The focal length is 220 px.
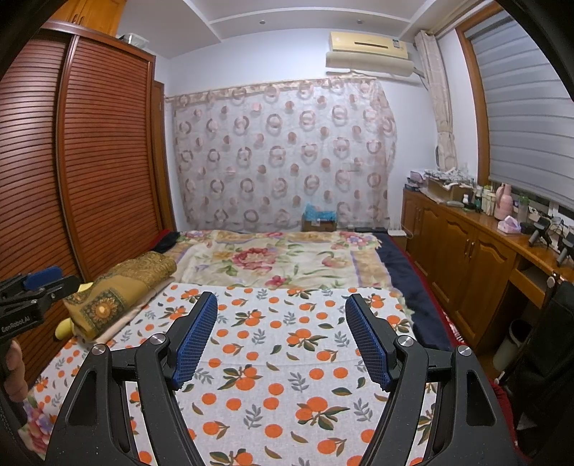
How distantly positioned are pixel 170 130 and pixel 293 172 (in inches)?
56.12

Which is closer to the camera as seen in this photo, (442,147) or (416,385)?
(416,385)

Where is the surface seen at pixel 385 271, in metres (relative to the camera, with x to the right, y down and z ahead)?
(0.522, 0.168, 1.010)

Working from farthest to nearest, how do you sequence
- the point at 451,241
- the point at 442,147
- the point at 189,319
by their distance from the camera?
the point at 442,147 → the point at 451,241 → the point at 189,319

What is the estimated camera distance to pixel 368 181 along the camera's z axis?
77.98 inches

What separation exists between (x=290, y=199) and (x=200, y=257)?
1183 mm

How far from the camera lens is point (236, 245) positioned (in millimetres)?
1436

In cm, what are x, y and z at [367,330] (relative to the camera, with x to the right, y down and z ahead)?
(3.6, 3.9, 8.2)

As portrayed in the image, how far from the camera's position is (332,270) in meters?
1.082

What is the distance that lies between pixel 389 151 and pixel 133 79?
86.78 inches

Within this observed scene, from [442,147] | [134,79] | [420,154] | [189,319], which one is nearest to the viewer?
[189,319]

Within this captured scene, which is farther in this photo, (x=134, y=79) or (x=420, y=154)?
(x=420, y=154)

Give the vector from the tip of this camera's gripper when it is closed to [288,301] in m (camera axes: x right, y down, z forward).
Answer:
(0.015, 0.097, 0.318)

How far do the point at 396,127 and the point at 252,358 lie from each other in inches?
89.63

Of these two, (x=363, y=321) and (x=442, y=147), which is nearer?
(x=363, y=321)

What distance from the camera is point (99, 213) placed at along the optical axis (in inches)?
31.93

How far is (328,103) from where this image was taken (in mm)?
1787

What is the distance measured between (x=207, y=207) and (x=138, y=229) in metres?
1.188

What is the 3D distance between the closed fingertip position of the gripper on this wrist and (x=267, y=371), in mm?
231

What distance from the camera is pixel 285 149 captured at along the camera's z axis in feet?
6.580

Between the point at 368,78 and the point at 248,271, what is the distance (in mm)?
2056

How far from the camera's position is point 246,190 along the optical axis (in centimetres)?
217.5

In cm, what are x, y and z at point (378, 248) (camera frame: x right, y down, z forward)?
(59.6, 6.6, 126.4)

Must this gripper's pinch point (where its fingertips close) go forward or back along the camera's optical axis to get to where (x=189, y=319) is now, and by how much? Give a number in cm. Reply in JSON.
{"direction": "back", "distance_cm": 4.2}

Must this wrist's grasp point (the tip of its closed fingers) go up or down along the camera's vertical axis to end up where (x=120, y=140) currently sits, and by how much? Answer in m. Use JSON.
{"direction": "up", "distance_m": 0.571}

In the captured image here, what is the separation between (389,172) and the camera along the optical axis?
1.937 meters

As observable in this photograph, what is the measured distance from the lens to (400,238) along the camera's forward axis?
2.002 metres
